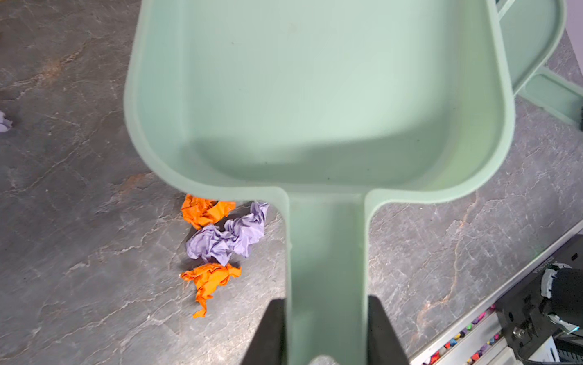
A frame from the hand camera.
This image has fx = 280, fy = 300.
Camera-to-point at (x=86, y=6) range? 23.6 centimetres
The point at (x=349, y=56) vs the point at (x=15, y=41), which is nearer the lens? the point at (x=349, y=56)
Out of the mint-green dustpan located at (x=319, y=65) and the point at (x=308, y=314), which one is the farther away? the mint-green dustpan located at (x=319, y=65)
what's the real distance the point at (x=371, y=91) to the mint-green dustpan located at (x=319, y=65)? 2.6 centimetres
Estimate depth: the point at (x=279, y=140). 12.3 centimetres
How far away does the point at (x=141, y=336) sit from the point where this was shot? 23.5 centimetres
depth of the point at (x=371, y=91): 12.1 centimetres
